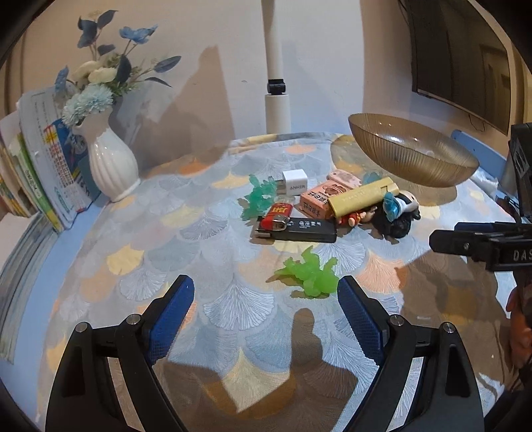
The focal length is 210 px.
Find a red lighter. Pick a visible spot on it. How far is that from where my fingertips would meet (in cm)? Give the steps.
Where the fingertips would meet: at (263, 275), depth ≈ 13.1 cm
Red lighter: at (277, 214), depth ≈ 19.0 cm
Ahead = object depth - fingertip depth = 19.0 - 13.1 = 5.9 cm
Right of the fingertips ≈ 1.3 cm
Down from the fingertips ≈ -4.2 cm
Straight-line distance = √(ahead² + right² + down²) = √(5.9² + 1.3² + (-4.2)²) = 7.4 cm
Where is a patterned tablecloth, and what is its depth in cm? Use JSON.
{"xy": [139, 275], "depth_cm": 17.1}
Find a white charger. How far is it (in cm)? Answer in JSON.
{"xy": [294, 184], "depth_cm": 24.8}
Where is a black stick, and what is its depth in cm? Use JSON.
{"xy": [299, 229], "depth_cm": 19.4}
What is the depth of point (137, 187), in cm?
31.8
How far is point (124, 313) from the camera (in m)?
0.138
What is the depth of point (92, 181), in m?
0.334
